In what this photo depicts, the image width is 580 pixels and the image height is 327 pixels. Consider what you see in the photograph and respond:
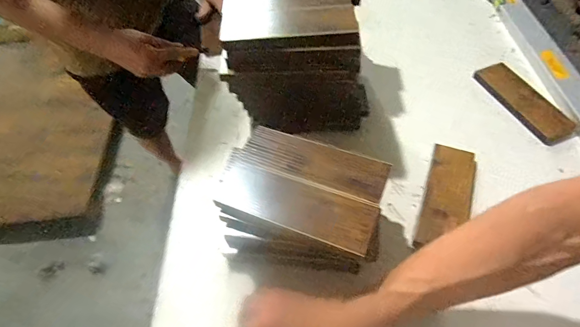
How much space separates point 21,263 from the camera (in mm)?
1261

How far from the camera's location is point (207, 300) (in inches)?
18.27

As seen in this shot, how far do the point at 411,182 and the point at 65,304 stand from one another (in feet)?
3.962

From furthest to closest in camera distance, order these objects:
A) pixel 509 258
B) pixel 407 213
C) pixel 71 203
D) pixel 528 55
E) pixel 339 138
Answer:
pixel 71 203
pixel 528 55
pixel 339 138
pixel 407 213
pixel 509 258

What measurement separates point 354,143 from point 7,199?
1.475m

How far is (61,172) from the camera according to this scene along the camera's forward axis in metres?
1.475

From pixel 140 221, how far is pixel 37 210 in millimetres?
388

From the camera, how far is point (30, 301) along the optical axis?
3.927 ft

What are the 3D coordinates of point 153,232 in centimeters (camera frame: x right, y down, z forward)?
(-58.0, 29.2, 151.6)

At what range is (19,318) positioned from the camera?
1181mm

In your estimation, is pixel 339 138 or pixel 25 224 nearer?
pixel 339 138

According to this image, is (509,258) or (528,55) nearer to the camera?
(509,258)

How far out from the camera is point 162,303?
0.456 meters

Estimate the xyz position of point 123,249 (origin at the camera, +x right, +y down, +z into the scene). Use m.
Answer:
(-0.673, 0.348, 1.438)

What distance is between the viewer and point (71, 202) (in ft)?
4.800

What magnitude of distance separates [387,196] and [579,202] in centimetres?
25.3

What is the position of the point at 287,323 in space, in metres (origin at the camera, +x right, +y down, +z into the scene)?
(-0.003, 0.170, 0.379)

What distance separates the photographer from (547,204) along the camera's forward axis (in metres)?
0.304

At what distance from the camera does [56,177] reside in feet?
4.806

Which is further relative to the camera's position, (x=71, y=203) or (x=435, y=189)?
(x=71, y=203)

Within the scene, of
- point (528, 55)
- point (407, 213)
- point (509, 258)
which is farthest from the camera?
point (528, 55)

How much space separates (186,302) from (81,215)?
1230 millimetres

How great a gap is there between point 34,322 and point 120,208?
48.8 centimetres
